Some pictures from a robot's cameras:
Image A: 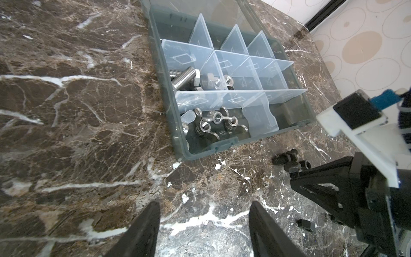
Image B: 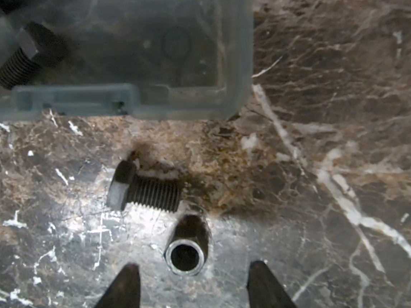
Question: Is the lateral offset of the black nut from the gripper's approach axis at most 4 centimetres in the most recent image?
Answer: yes

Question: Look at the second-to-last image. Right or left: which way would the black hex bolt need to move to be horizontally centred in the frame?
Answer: left

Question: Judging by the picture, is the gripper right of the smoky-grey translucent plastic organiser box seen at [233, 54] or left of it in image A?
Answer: left

